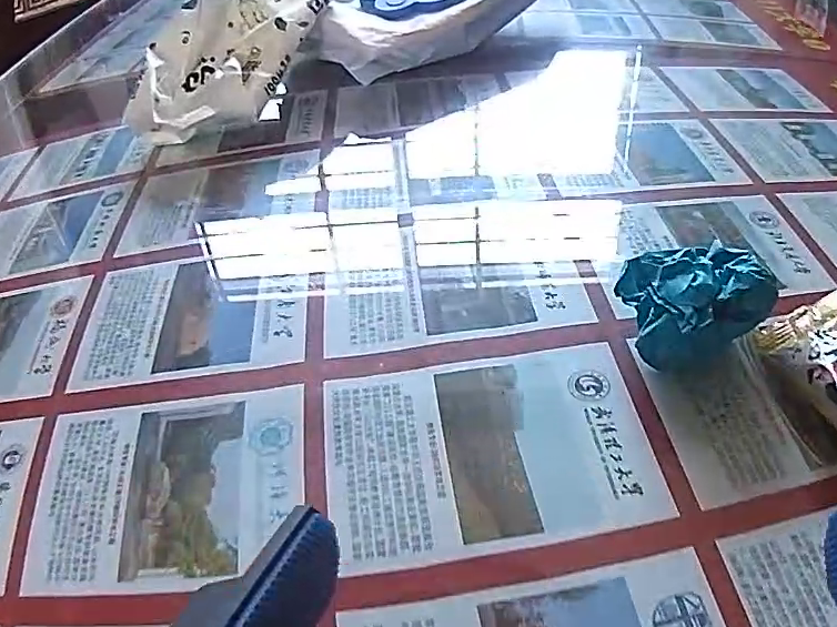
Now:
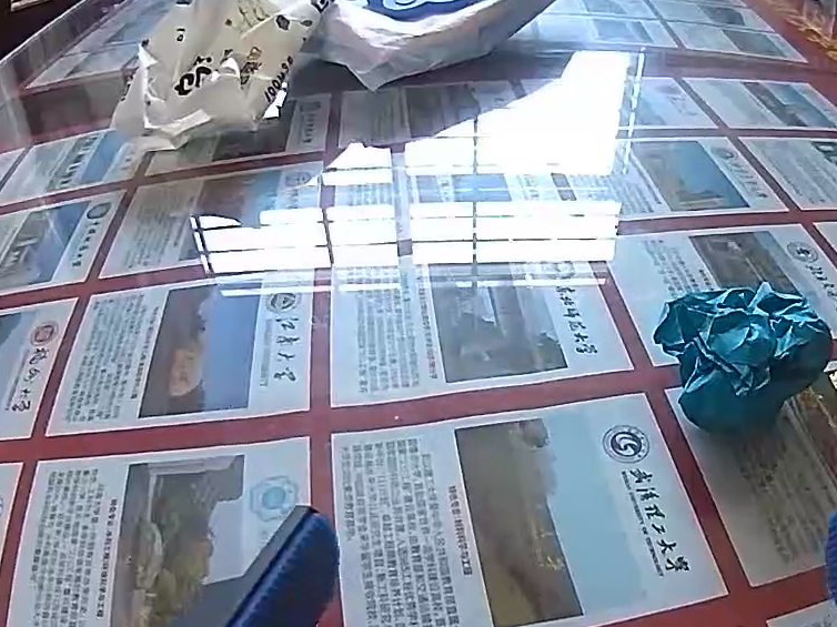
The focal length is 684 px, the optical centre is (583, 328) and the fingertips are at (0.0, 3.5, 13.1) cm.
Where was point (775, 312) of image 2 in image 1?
[722, 263]
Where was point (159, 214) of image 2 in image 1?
[168, 201]
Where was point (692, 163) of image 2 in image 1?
[662, 143]
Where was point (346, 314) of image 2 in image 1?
[339, 281]
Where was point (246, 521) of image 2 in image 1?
[246, 456]
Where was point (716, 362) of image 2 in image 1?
[665, 306]
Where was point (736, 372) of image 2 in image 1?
[681, 312]
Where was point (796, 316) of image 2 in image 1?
[741, 266]
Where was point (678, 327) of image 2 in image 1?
[635, 280]
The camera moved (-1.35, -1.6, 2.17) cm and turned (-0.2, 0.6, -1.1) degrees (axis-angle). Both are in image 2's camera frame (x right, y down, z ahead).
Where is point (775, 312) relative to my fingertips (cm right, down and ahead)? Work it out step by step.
In image 1: (722, 263)
Lens distortion: small
With the camera's turn undone = (722, 263) rotated by (0.2, -0.6, 1.1) degrees = (716, 263)
Shift in x = 716 - 775 = -59 px
Pixels from centre = 716 - 583 = 133 px
Depth = (focal length × move right - pixels from centre × move ahead) / shift = (684 × (-1.35) - 133 × 2.17) / (-59) = (-923.4 - 288.61) / (-59) = -1212.01 / (-59) = 20.5 cm
Right of the camera = (x - centre x) × depth / focal length = (775 - 583) × 20.5 / 684 = 5.8 cm
Down from the camera = (y - centre y) × depth / focal length = (312 - 328) × 20.5 / 684 = -0.5 cm
Offset = (right, down, depth) - fingertips = (5.8, -0.5, 20.5) - (0.0, 3.5, 13.1) = (5.8, -4.0, 7.4) cm
Would the fingertips close on that exact spot? no
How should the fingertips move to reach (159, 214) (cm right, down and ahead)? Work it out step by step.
In image 1: (168, 201)
Lens distortion: too large to triangulate
Depth by eye ≈ 26.1 cm
Right of the camera ≈ -19.0 cm
Down from the camera ≈ -5.1 cm
Offset = (right, down, depth) - fingertips = (-19.0, -5.1, 26.1) - (0.0, 3.5, 13.1) = (-19.0, -8.6, 13.0) cm
Would the fingertips close on that exact spot? no
